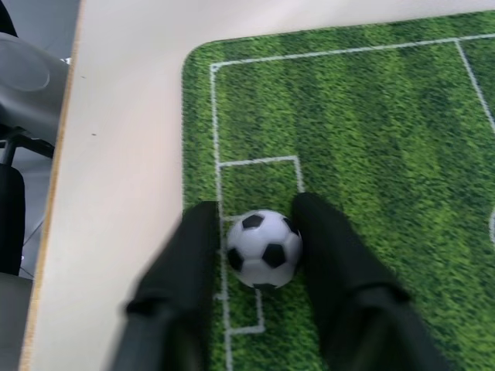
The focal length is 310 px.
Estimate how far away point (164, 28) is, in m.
0.15
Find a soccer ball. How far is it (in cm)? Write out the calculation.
Location: (264, 239)
Endpoints: (264, 210), (264, 288)
Size in pixels = 288 - 210 = 78 px
Real size ~ 2.2 cm
Depth = focal length * real size / size in pixels = 310 * 2.2 / 78 = 8.7 cm
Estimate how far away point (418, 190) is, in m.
0.11
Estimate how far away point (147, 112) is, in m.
0.13
